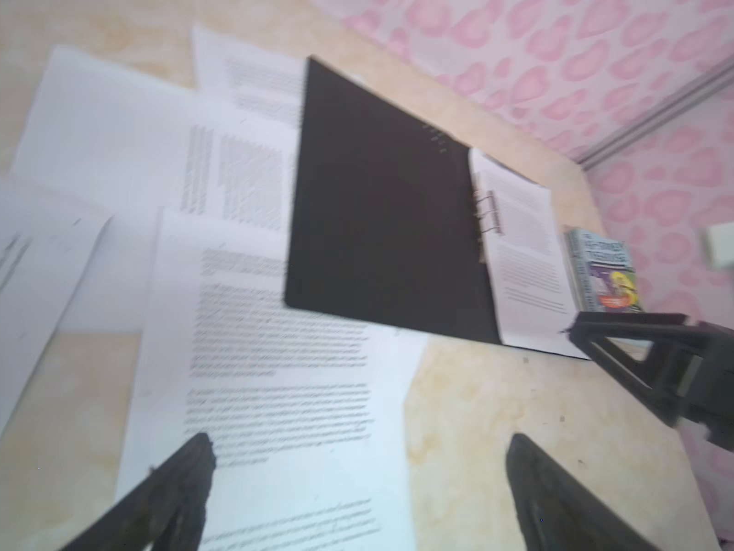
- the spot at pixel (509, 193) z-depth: 21 inches
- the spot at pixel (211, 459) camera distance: 4 inches
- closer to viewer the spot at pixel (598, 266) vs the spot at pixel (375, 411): the spot at pixel (375, 411)
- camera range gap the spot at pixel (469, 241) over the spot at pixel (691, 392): 9 inches
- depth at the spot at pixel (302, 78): 14 inches
